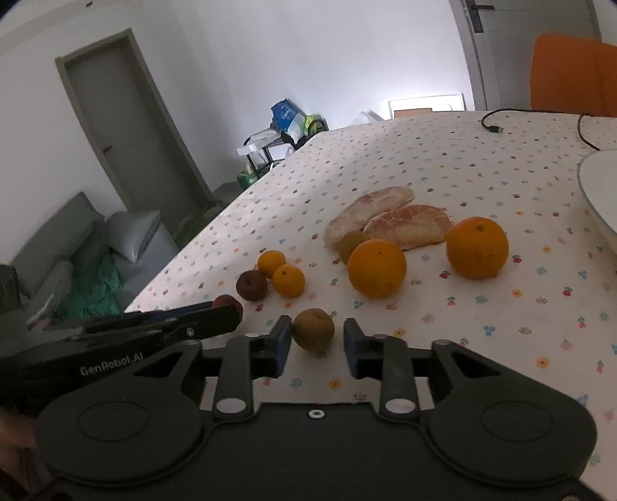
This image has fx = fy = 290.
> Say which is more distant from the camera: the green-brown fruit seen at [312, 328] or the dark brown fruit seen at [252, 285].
The dark brown fruit
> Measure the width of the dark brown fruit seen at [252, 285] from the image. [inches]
1.1 in
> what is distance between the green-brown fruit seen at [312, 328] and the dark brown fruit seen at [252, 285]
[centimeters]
9.3 cm
